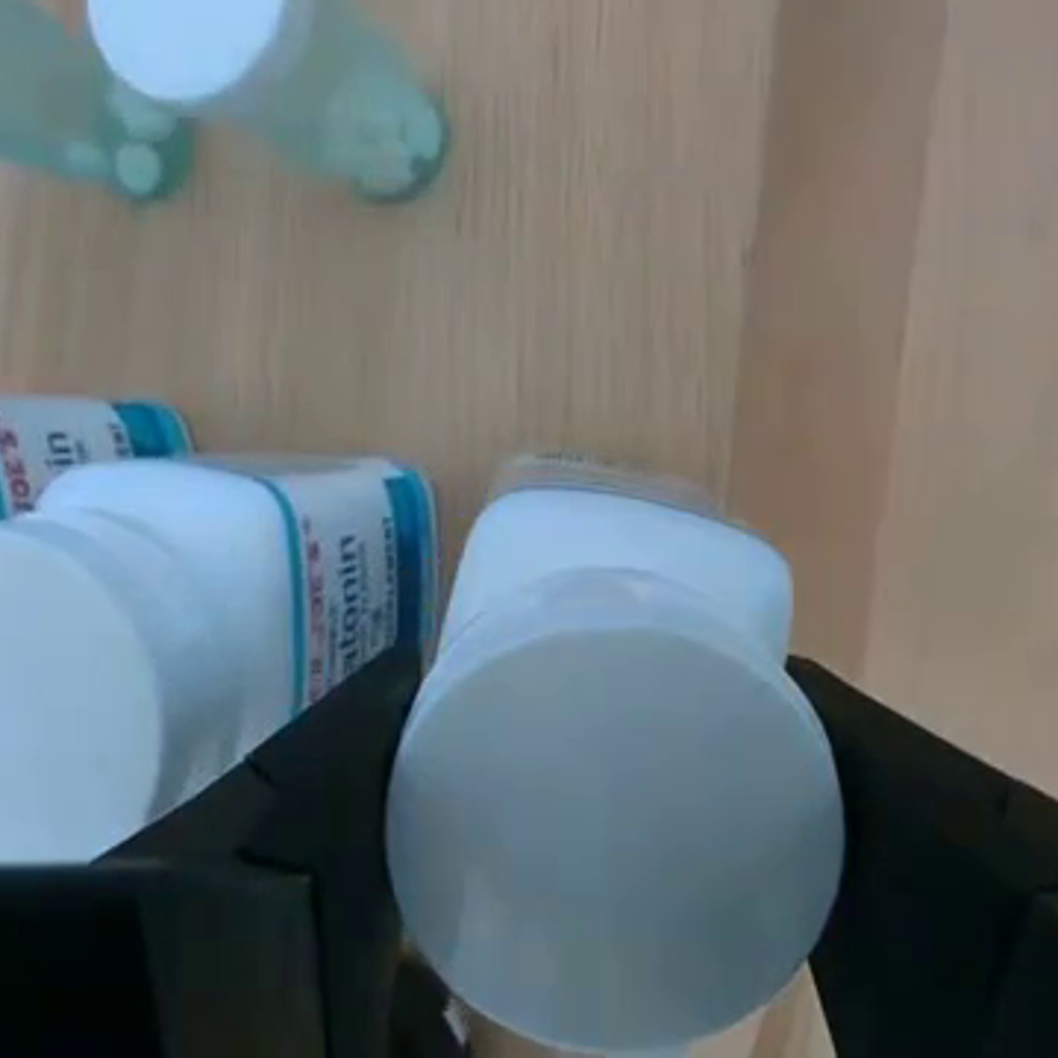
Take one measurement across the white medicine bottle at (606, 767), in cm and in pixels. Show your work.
True size ≈ 3.7 cm
Opposite edges: (415, 703), (845, 847)
Apparent size = √((845 − 415)² + (847 − 703)²) = 453 px
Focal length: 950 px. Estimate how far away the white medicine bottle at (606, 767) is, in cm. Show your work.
Distance from the camera = focal length × true size / apparent size = 950 × 3.7 / 453 = 7.8 cm
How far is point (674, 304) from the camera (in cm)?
15.7
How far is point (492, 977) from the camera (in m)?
0.079
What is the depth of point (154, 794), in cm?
9.8
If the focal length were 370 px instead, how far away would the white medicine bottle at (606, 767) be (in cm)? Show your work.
Distance from the camera = focal length × true size / apparent size = 370 × 3.7 / 453 = 3.0 cm
